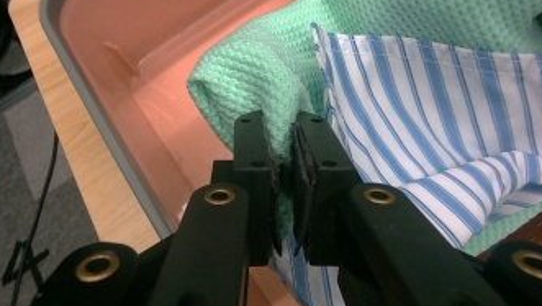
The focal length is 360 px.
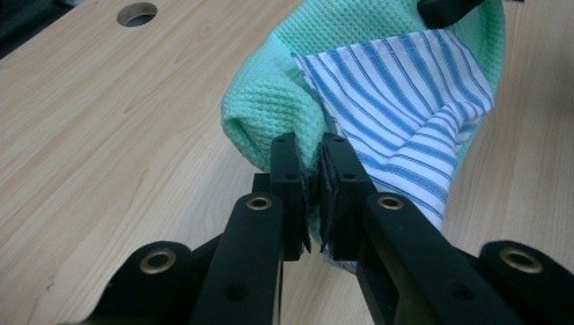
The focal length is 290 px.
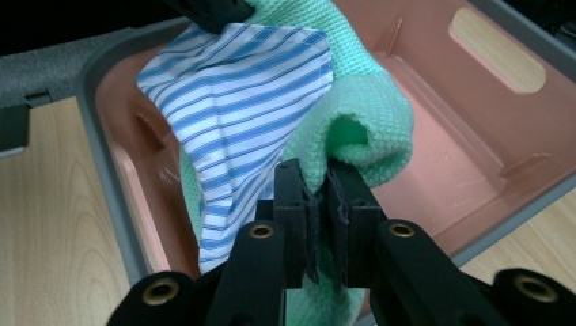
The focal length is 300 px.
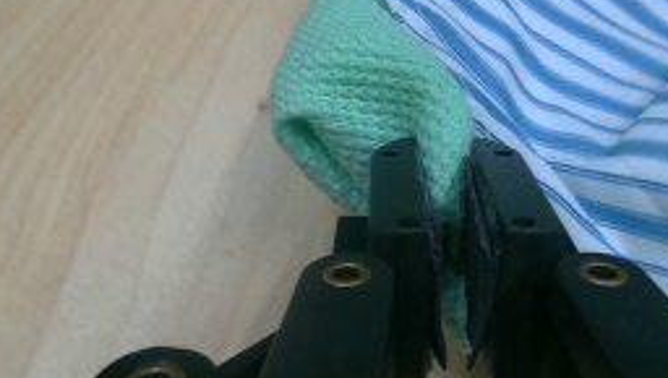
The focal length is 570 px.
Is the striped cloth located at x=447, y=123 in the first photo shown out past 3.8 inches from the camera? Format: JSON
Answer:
{"answer": true}
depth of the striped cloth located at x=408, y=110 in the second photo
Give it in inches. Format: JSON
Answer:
{"answer_in": 5.2}
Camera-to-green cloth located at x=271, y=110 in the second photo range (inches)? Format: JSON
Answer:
{"answer_in": 4.3}
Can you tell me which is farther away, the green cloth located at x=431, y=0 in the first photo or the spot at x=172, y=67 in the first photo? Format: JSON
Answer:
{"answer": "spot at x=172, y=67 in the first photo"}
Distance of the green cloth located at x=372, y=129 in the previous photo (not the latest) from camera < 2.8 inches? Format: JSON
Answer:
{"answer": false}
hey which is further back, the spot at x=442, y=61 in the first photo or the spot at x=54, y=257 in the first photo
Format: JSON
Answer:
{"answer": "spot at x=54, y=257 in the first photo"}
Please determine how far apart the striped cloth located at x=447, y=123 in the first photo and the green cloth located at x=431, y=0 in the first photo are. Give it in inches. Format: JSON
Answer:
{"answer_in": 1.6}
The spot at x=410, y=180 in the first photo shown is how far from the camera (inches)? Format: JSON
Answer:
{"answer_in": 4.2}
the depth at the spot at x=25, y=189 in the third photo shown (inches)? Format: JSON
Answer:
{"answer_in": 8.8}
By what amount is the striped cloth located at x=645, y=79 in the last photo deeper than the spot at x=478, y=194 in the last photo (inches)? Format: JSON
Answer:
{"answer_in": 1.7}
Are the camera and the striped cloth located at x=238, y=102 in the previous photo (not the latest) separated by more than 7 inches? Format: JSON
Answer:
{"answer": false}
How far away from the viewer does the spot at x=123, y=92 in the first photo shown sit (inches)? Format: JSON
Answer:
{"answer_in": 9.4}
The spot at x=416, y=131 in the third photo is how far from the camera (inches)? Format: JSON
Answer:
{"answer_in": 9.9}
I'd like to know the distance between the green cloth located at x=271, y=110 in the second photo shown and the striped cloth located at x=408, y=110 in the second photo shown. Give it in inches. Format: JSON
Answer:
{"answer_in": 2.6}
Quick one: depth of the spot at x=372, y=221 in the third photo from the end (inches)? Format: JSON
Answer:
{"answer_in": 2.7}
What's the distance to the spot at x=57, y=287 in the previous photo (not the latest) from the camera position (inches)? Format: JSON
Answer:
{"answer_in": 7.6}
